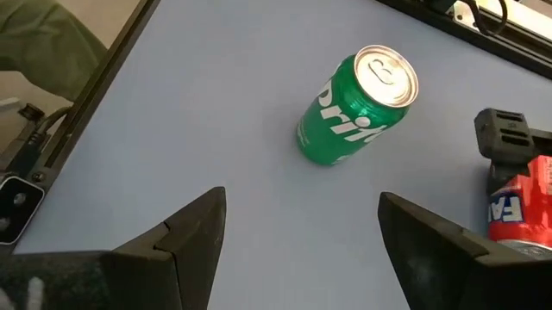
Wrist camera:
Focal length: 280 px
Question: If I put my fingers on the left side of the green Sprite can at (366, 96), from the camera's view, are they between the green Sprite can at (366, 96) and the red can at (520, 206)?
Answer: no

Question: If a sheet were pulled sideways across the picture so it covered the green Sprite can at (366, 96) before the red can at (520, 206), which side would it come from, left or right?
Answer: left

